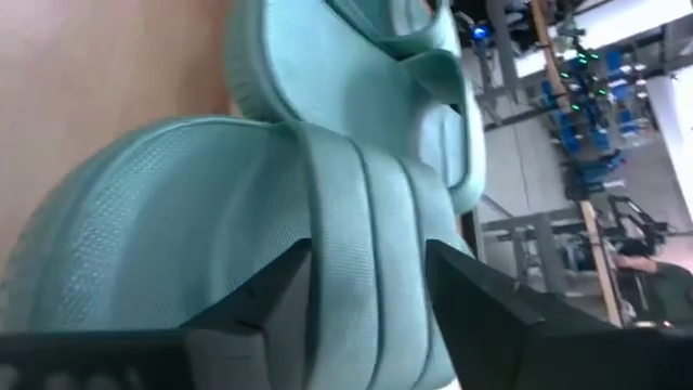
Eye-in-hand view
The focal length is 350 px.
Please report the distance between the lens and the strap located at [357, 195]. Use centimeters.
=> 10.8 centimeters
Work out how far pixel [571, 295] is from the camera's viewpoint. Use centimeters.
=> 258.5 centimeters
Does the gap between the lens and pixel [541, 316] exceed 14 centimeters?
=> no
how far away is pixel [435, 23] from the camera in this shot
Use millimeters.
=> 229 millimeters
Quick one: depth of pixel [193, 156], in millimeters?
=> 102 millimeters
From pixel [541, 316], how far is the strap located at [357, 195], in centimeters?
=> 6.0 centimeters
